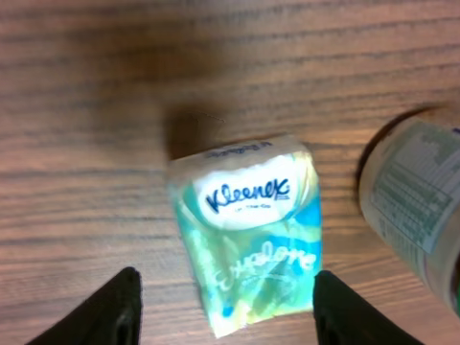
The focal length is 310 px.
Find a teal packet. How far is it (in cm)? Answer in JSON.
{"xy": [243, 187], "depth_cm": 10.7}
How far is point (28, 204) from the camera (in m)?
0.12
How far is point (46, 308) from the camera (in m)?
0.14
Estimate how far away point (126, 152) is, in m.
0.12
